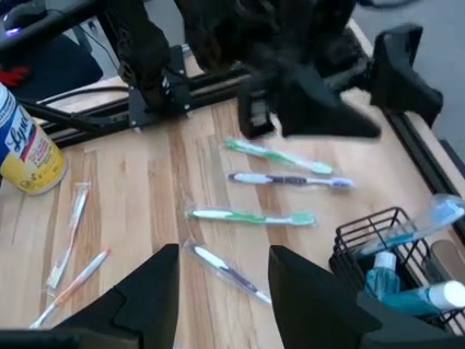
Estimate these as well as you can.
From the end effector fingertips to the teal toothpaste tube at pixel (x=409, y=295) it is 33.1 centimeters.
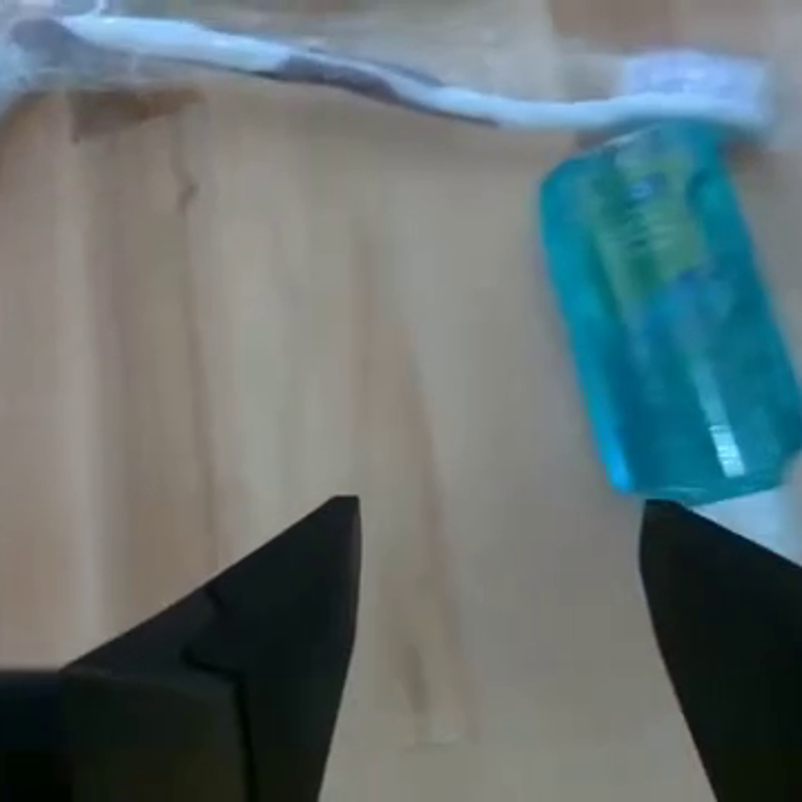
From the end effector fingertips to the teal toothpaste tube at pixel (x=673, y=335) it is 5.0 centimeters.
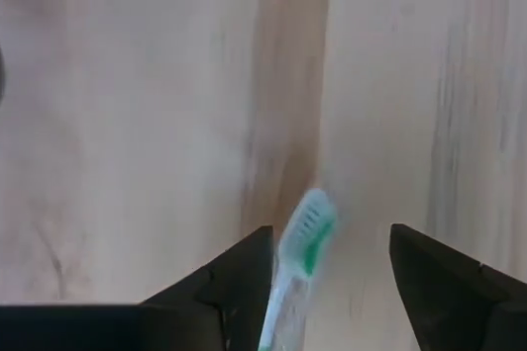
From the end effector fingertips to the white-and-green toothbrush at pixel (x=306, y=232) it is 1.8 centimeters.
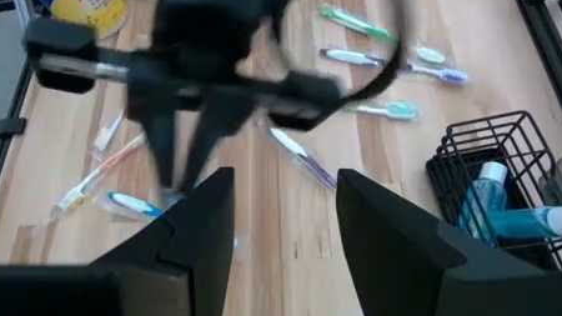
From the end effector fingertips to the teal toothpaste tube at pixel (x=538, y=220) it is 32.2 centimeters.
